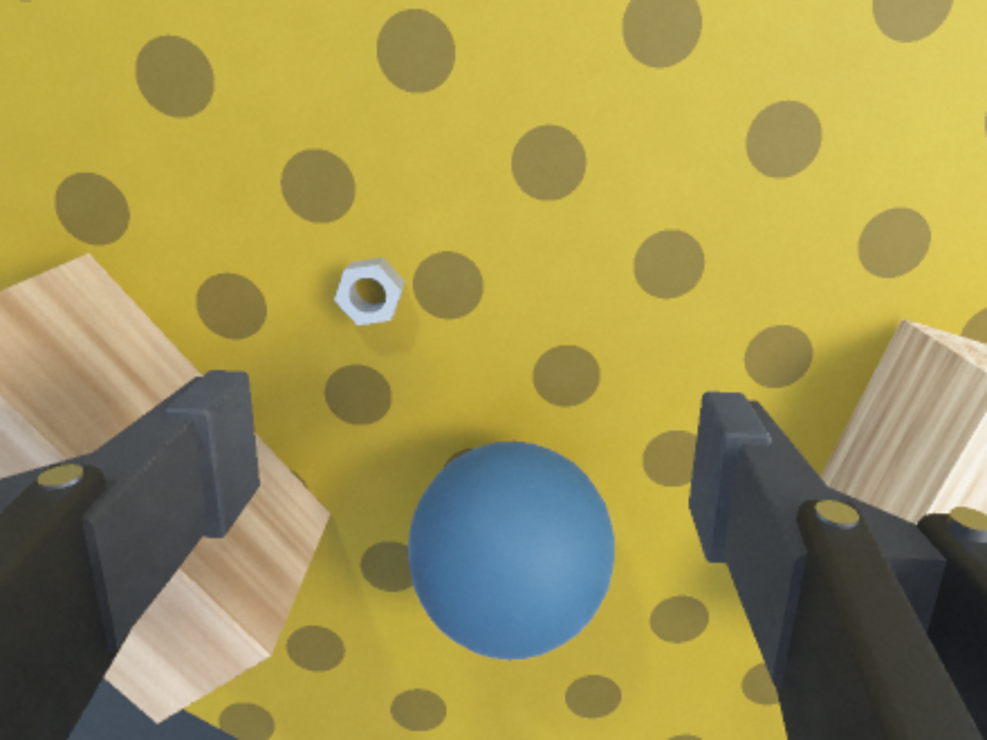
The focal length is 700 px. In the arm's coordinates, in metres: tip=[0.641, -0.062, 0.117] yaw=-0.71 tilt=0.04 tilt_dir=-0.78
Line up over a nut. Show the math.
Nut: pixel (369, 308)
Spot straight below the gripper: (490, 289)
Offset right in the picture ≈ -0.034 m
Offset up in the picture ≈ -0.004 m
Picture right, in the arm's axes = (cos(yaw), sin(yaw)) = (cos(-0.71), sin(-0.71)) = (0.758, -0.652)
Picture up, in the arm's axes = (-sin(yaw), cos(yaw)) = (0.652, 0.758)
Move = offset right × picture right + offset up × picture up = -0.034 × (0.758, -0.652) + (-0.004) × (0.652, 0.758) = (-0.028, 0.019) m
New position = tip + move = (0.641, -0.062) + (-0.028, 0.019) = (0.613, -0.043) m
Distance to move = √((-0.028)² + 0.019²) = 0.034 m
Lined up already (within 0.02 m)? 0.034 ≥ 0.02, so no
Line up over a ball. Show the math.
Ball: pixel (510, 550)
Spot straight below the gripper: (490, 289)
Offset right in the picture ≈ 0.007 m
Offset up in the picture ≈ -0.048 m
Picture right, in the arm's axes = (cos(yaw), sin(yaw)) = (cos(-0.71), sin(-0.71)) = (0.758, -0.652)
Picture up, in the arm's axes = (-sin(yaw), cos(yaw)) = (0.652, 0.758)
Move = offset right × picture right + offset up × picture up = 0.007 × (0.758, -0.652) + (-0.048) × (0.652, 0.758) = (-0.026, -0.041) m
New position = tip + move = (0.641, -0.062) + (-0.026, -0.041) = (0.615, -0.103) m
Distance to move = √((-0.026)² + (-0.041)²) = 0.049 m
Lined up already (within 0.02 m)? 0.049 ≥ 0.02, so no
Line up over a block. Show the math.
Block: pixel (66, 400)
Spot straight below the gripper: (490, 289)
Offset right in the picture ≈ -0.095 m
Offset up in the picture ≈ -0.015 m
Picture right, in the arm's axes = (cos(yaw), sin(yaw)) = (cos(-0.71), sin(-0.71)) = (0.758, -0.652)
Picture up, in the arm's axes = (-sin(yaw), cos(yaw)) = (0.652, 0.758)
Move = offset right × picture right + offset up × picture up = -0.095 × (0.758, -0.652) + (-0.015) × (0.652, 0.758) = (-0.082, 0.051) m
New position = tip + move = (0.641, -0.062) + (-0.082, 0.051) = (0.559, -0.011) m
Distance to move = √((-0.082)² + 0.051²) = 0.097 m
Lined up already (within 0.02 m)? 0.097 ≥ 0.02, so no
